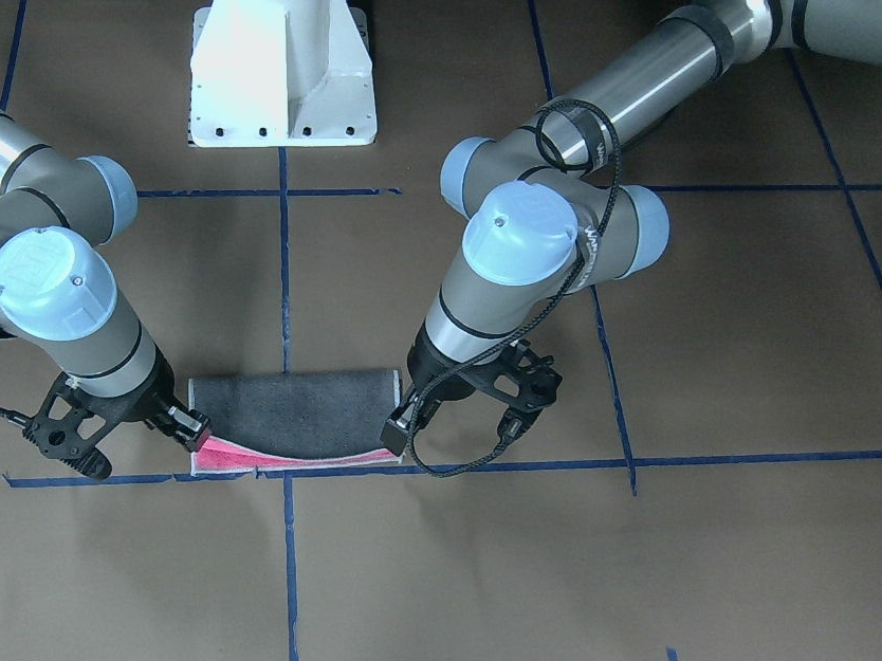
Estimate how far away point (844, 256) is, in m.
0.99
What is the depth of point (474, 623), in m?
0.78
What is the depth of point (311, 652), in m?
0.75
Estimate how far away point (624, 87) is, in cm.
69.8
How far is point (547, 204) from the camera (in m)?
0.55
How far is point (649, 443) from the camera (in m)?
0.87
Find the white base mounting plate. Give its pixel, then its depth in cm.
(263, 72), 100.7 cm
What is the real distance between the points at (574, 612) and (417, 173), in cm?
60.4
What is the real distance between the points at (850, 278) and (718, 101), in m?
0.34
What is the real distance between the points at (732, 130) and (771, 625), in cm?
70.7
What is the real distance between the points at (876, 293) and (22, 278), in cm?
104.3
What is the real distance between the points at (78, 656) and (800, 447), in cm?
85.6
